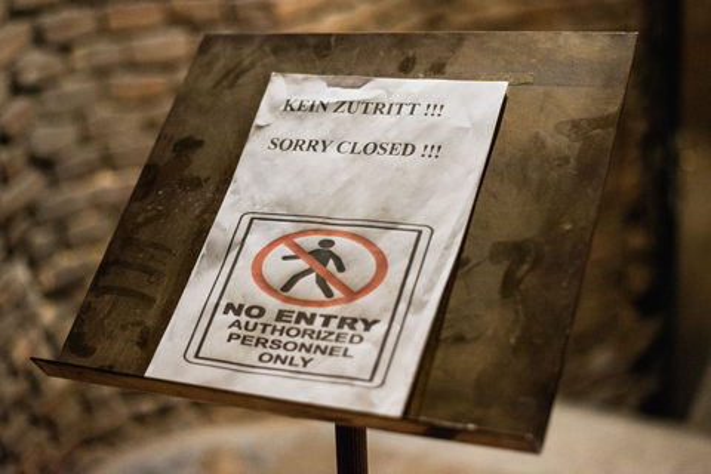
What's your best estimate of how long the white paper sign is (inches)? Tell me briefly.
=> Approximately 11.6 inches.
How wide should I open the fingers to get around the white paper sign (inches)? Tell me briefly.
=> Maybe 7.6 inches.
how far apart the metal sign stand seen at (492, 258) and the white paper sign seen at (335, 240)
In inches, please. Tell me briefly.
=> Looks like 5.0 inches.
